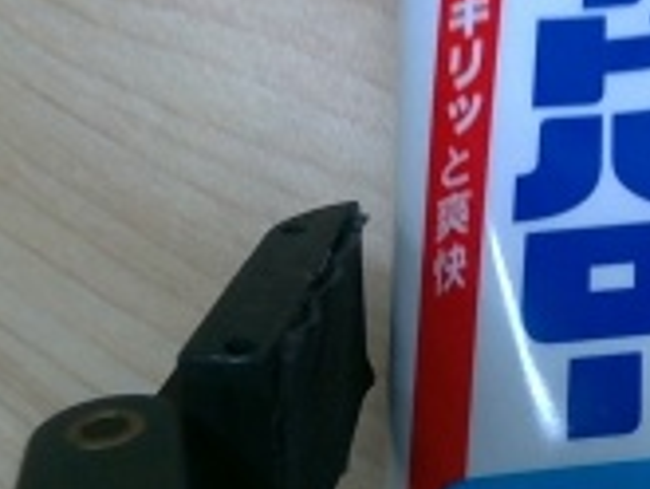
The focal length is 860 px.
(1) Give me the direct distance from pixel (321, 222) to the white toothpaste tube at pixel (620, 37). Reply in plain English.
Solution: distance from pixel (321, 222) to the white toothpaste tube at pixel (620, 37) is roughly 3.9 cm
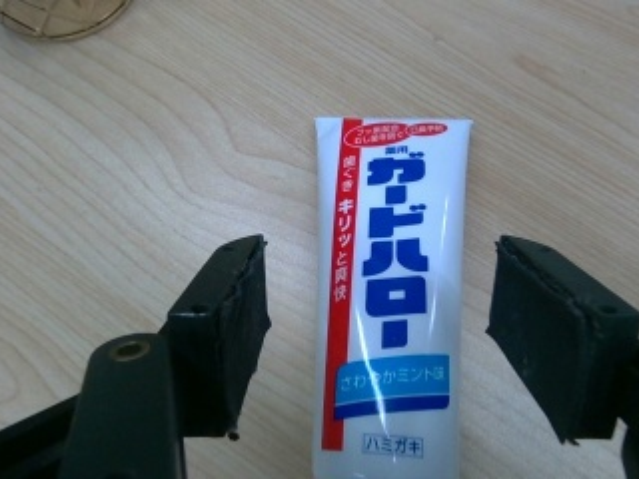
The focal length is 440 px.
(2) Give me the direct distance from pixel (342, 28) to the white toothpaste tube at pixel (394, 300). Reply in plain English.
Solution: distance from pixel (342, 28) to the white toothpaste tube at pixel (394, 300) is roughly 13.8 cm
